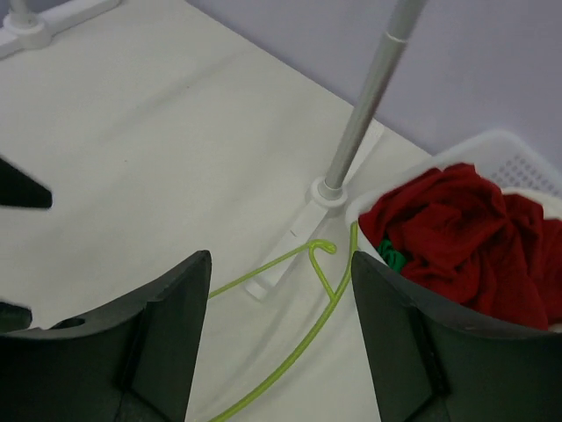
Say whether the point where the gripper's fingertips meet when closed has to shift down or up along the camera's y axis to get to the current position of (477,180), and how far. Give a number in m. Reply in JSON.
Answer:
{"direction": "up", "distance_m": 0.055}

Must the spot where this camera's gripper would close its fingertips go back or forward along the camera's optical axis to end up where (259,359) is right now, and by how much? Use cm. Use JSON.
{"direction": "forward", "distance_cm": 22.7}

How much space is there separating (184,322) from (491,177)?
56.8 cm

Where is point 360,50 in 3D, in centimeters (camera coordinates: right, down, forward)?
(12.5, -27.1, 56.4)

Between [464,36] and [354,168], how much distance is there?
230 millimetres

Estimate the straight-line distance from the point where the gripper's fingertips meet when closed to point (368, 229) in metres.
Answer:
0.244

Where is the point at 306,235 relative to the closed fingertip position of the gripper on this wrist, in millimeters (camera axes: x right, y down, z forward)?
(30, 7, 299)

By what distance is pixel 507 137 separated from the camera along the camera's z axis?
506mm

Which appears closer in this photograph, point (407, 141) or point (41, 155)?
point (41, 155)

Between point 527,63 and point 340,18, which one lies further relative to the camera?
point 340,18

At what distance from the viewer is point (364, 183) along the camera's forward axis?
53.8 centimetres

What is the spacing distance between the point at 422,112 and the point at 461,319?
1.856 feet

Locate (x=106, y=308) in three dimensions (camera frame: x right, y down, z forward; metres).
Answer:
(-0.045, 0.024, 0.087)

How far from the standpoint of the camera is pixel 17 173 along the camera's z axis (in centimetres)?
17.5

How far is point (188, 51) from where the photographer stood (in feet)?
2.037

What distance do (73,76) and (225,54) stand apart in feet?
0.841

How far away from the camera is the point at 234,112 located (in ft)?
1.848

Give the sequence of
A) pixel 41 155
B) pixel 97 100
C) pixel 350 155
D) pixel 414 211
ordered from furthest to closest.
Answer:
pixel 97 100 → pixel 41 155 → pixel 350 155 → pixel 414 211

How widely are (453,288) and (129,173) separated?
41.7 centimetres

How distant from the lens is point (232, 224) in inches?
17.95

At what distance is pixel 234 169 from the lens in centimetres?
50.4

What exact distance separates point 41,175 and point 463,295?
0.511 m

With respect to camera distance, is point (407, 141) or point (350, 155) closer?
point (350, 155)

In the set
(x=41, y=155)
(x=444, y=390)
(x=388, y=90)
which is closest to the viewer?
(x=444, y=390)

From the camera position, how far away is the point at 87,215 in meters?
0.421

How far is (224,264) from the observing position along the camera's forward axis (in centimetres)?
42.5

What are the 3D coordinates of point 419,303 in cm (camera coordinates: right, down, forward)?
(3.5, 2.3, 8.8)
